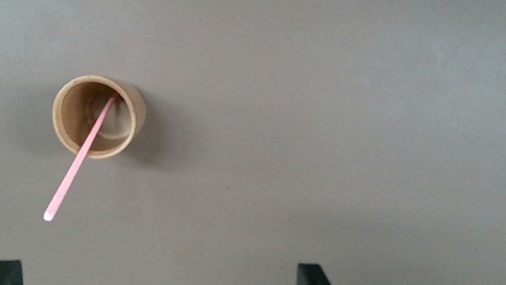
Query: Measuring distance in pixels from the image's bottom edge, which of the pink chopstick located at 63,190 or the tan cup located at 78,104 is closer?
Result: The pink chopstick.
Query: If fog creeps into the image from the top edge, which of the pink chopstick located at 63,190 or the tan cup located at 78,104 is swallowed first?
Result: The tan cup.
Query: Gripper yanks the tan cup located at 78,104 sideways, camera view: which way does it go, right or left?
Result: Right.
